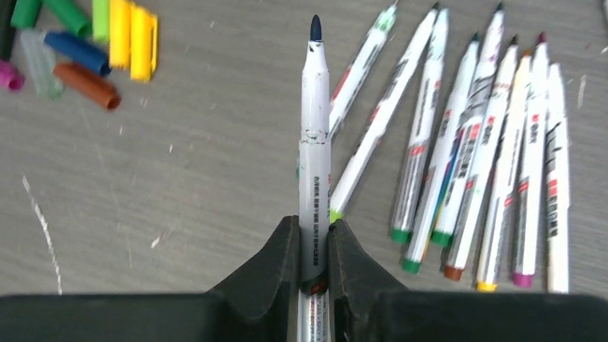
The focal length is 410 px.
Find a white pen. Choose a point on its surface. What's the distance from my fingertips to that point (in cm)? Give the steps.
Where the fingertips would meet: at (312, 228), depth ≈ 14.9 cm
White pen: at (470, 208), depth ≈ 21.3 cm
Forward = object depth − fingertip depth = 21.3 − 14.9 = 6.4 cm
Right of the fingertips ≈ 8.2 cm
Down from the fingertips ≈ -0.2 cm
Total distance = √(forward² + right² + down²) = √(6.4² + 8.2² + (-0.2)²) = 10.4 cm
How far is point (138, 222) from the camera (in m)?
0.246
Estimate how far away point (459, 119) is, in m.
0.214
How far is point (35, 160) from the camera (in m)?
0.255
